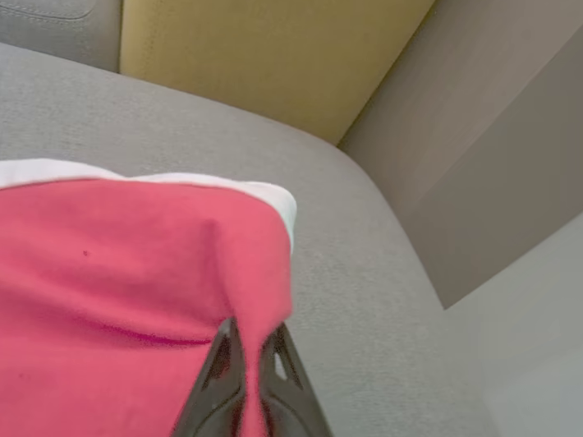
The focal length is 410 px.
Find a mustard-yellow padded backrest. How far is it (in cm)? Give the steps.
Location: (268, 37)
Edge pixels: (121, 53), (398, 53)
Span in the image = 398 - 121 = 277 px
True span ≈ 30.1 cm
Distance = focal length · true span / span in the image = 410 · 30.1 / 277 = 44.6 cm
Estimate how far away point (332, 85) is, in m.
0.468
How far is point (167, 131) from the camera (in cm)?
34.9
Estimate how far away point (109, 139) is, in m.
0.309
